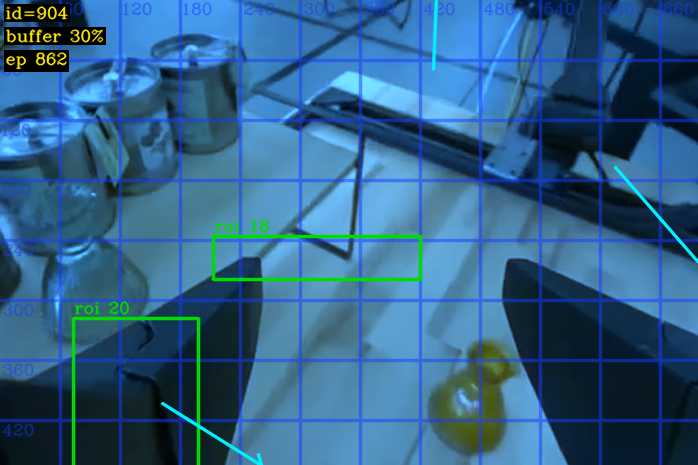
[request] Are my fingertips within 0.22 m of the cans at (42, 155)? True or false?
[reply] false
